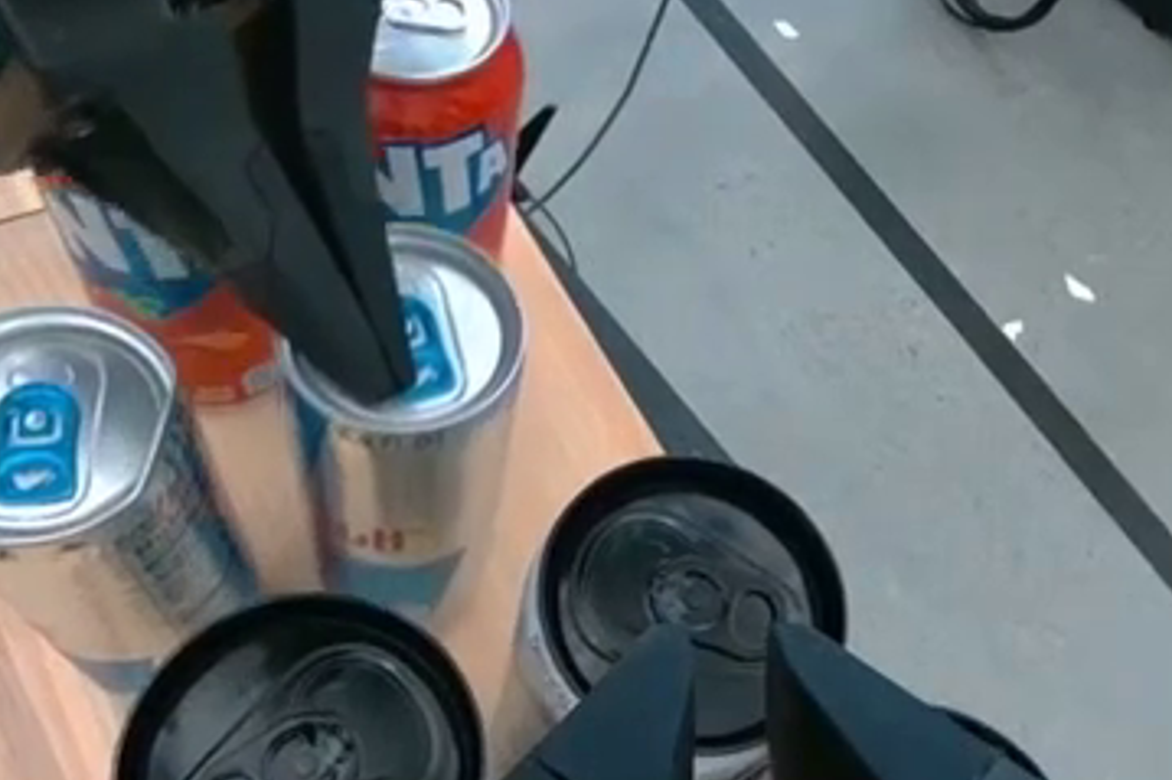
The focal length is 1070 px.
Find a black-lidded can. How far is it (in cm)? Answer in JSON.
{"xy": [301, 768], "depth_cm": 16.0}
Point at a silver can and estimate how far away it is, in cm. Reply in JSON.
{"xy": [40, 432], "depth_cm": 19.7}
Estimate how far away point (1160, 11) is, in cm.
215.1
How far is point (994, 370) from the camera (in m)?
1.704
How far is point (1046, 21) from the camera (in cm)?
212.9
